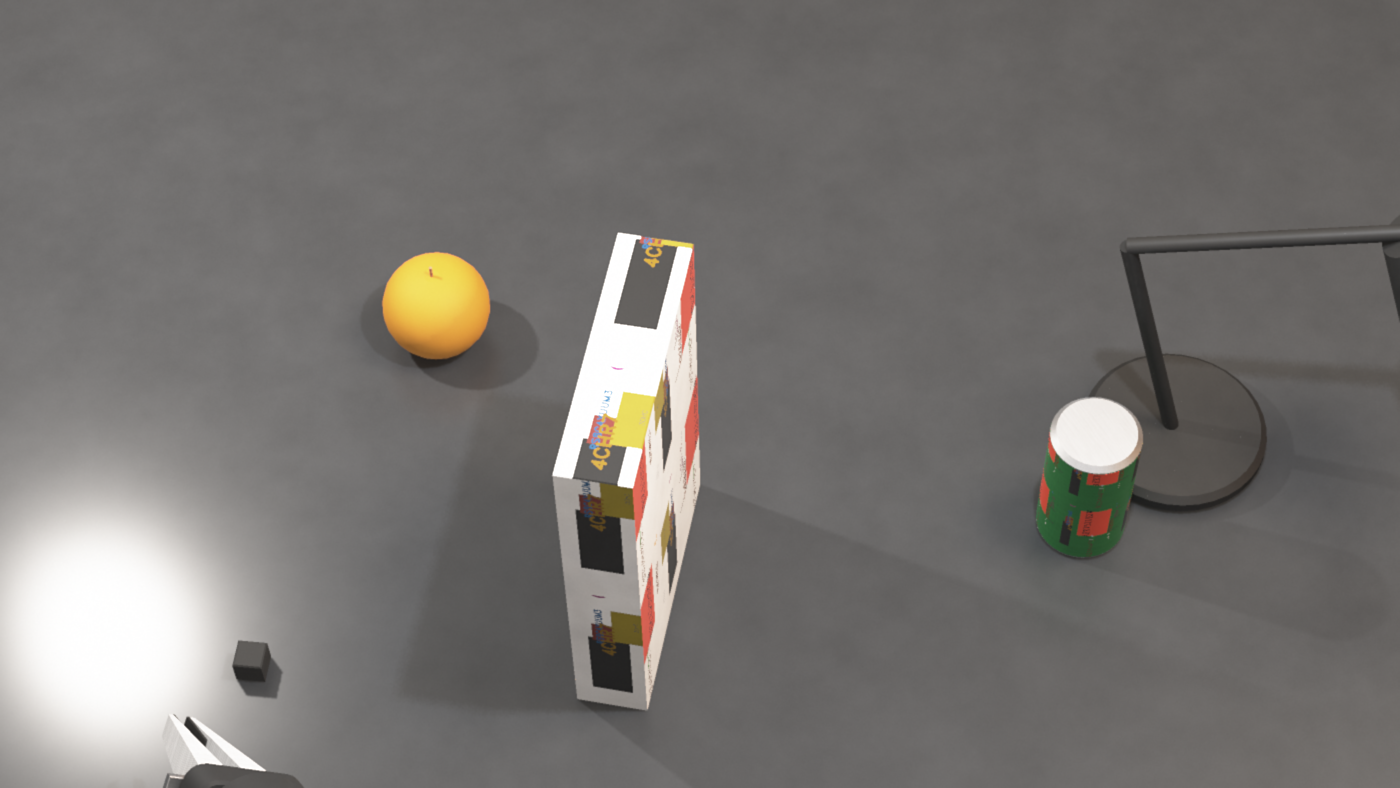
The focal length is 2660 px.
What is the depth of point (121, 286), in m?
2.134
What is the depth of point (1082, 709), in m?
1.903
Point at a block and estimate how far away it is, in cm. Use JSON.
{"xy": [251, 661], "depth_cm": 191.1}
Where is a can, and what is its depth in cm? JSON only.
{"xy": [1088, 476], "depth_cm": 188.1}
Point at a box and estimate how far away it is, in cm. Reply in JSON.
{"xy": [630, 470], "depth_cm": 167.2}
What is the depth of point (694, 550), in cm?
198.4
